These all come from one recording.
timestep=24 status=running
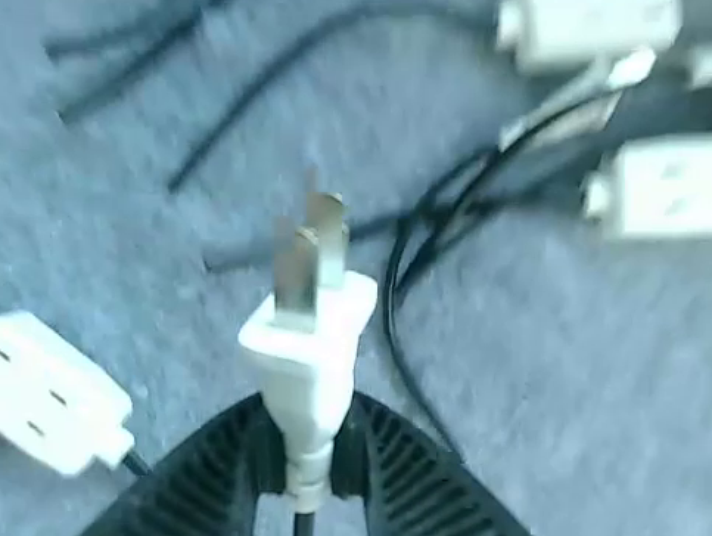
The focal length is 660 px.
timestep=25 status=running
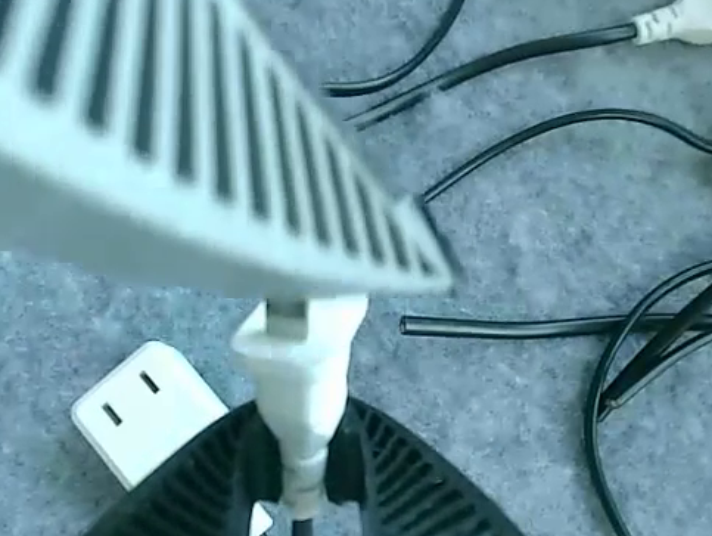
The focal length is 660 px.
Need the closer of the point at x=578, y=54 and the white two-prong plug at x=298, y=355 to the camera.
the white two-prong plug at x=298, y=355

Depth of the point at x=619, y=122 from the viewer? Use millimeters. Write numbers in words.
two hundred twenty-one millimetres

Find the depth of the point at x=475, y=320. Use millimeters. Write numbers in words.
one hundred ninety-five millimetres

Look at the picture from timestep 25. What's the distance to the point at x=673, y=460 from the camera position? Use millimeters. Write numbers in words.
one hundred ninety-two millimetres

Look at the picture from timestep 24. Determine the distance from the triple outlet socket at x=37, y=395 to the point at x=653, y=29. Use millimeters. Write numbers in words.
two hundred twenty-five millimetres

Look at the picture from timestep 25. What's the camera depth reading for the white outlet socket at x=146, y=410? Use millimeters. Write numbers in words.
one hundred sixty-eight millimetres

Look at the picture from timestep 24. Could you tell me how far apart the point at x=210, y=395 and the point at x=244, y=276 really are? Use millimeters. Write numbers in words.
forty-two millimetres

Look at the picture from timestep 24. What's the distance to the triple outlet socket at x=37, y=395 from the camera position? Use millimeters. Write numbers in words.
two hundred six millimetres

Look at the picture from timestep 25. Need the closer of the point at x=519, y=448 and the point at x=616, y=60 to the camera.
the point at x=519, y=448

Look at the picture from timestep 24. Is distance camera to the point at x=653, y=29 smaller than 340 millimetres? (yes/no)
yes

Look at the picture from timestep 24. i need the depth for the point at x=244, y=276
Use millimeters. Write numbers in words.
two hundred twenty-eight millimetres

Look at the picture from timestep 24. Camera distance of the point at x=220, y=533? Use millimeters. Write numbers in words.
ninety millimetres

